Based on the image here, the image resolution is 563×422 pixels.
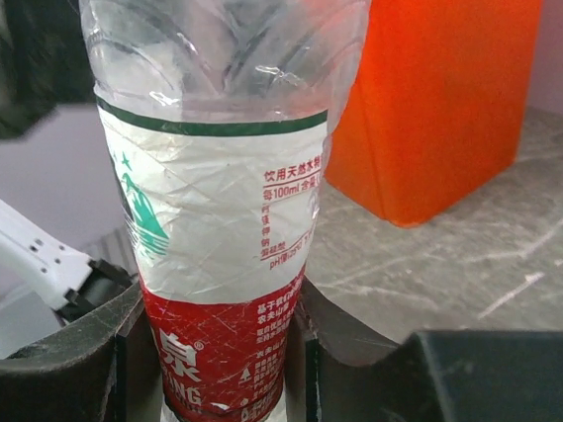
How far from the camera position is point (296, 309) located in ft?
0.331

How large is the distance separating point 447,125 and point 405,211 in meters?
0.127

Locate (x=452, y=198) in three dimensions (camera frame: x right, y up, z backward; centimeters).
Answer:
(24.1, 1.8, -63.1)

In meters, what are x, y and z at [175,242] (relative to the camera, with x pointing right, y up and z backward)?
(-0.021, -0.006, -0.081)

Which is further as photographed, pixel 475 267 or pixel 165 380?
pixel 475 267

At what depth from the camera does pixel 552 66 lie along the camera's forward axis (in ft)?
2.277

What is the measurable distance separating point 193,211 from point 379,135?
1.576 feet

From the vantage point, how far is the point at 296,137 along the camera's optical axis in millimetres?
75

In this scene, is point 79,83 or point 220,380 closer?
point 220,380

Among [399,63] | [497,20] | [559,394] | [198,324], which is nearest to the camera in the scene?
[559,394]

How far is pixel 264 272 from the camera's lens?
0.289 ft

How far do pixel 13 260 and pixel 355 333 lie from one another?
1.599ft

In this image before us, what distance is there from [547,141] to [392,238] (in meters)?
0.294

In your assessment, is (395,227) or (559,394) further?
(395,227)

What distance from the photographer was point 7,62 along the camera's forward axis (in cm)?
14.9

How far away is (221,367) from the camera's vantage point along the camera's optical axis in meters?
0.100

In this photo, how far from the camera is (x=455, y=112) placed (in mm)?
541

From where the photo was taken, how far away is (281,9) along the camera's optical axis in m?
0.064

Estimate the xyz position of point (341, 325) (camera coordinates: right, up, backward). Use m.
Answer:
(0.012, -0.024, -0.090)

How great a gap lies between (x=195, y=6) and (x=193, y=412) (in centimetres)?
9.7

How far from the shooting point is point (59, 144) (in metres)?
0.690

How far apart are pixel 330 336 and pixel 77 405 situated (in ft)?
0.149

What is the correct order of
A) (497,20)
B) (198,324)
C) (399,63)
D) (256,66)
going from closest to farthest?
(256,66) < (198,324) < (399,63) < (497,20)
